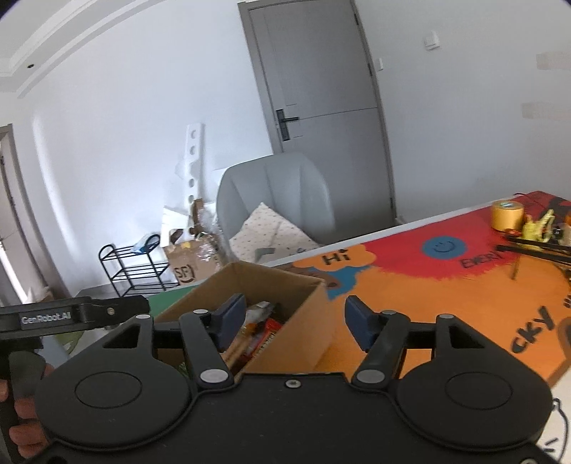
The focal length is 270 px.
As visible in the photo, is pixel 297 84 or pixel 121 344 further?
pixel 297 84

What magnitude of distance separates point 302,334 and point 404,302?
0.193 meters

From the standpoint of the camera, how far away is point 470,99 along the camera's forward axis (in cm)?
85.6

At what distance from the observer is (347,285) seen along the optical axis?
44.4cm

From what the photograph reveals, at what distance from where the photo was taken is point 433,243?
0.496m

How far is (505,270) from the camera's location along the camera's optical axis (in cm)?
34.9

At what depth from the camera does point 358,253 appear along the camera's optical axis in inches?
21.03

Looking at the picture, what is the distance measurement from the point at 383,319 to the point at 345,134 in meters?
1.988

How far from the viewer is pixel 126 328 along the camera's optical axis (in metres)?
0.074

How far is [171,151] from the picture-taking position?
1.782 m

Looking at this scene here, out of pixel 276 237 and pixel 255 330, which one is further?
pixel 276 237

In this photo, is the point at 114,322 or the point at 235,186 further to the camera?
the point at 235,186

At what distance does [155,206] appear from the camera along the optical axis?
1.915m

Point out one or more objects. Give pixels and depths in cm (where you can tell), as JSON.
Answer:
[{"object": "black stand", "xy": [542, 255]}, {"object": "box", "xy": [286, 286], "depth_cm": 33.4}, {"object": "tape roll", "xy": [507, 214], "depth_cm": 43.1}]

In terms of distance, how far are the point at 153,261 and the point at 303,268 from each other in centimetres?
177.5

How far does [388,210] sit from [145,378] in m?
2.271

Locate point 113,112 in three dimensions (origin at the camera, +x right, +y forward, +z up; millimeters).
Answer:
(-1438, 1593, 974)

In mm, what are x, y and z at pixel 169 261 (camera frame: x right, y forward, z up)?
(-896, 1772, -188)
